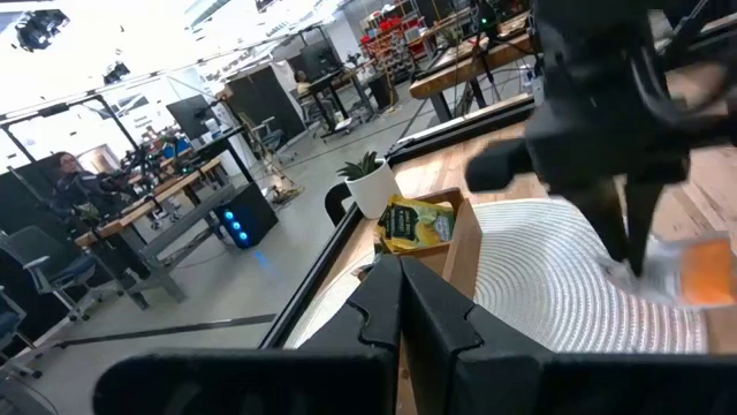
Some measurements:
I want the one farther from the camera, the spot at pixel (x=479, y=134) or the spot at pixel (x=648, y=225).
the spot at pixel (x=479, y=134)

Could you check if the spot at pixel (x=61, y=241) is closer to the camera than 500 cm?
yes

What's the depth to the spot at pixel (x=62, y=108)?
395 cm

Is it the spot at pixel (x=636, y=247) or the spot at pixel (x=166, y=126) that's farther from the camera?
the spot at pixel (x=166, y=126)

